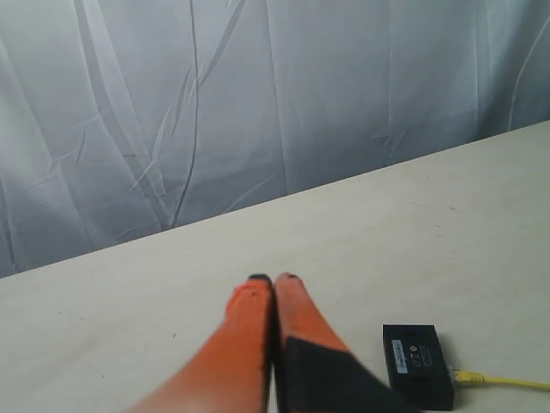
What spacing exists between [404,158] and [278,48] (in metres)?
0.413

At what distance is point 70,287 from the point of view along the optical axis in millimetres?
620

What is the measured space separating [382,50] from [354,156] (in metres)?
0.225

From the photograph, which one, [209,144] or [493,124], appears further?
[493,124]

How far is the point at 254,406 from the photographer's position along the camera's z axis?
0.063 metres

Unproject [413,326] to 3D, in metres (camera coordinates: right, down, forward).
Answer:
(0.143, 0.123, 0.462)

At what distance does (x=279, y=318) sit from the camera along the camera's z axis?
9.9 centimetres

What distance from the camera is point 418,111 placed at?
971 millimetres

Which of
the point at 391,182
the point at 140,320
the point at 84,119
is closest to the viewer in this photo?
the point at 140,320

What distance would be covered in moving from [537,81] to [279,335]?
120.5 cm

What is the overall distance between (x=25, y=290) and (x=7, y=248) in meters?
0.180

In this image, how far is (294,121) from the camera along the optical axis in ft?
2.841

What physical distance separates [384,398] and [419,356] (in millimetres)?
399

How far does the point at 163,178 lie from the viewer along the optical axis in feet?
2.707

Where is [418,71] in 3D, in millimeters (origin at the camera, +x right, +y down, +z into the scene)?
(301, -283, 922)

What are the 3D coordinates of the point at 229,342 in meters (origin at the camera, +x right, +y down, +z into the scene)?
(-0.008, 0.025, 0.082)

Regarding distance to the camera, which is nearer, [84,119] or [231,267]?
[231,267]

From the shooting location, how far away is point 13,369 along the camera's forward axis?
1.648 ft

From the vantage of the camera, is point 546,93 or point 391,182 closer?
point 391,182

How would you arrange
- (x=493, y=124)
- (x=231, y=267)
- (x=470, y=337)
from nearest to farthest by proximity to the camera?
(x=470, y=337) < (x=231, y=267) < (x=493, y=124)

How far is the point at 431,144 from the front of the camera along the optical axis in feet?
3.380

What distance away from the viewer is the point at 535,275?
0.564m

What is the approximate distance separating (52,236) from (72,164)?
13.8cm
